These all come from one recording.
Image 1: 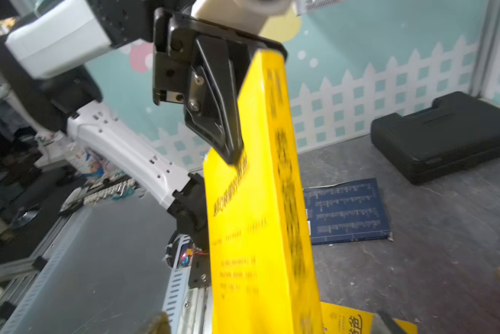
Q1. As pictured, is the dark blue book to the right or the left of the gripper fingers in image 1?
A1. right

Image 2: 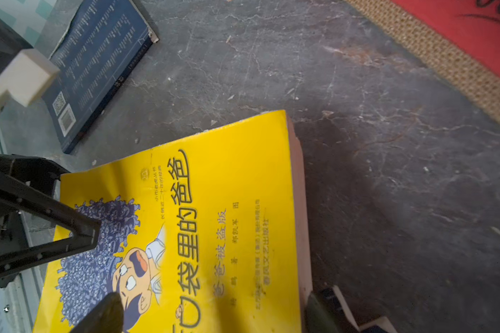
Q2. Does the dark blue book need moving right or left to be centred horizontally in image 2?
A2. right

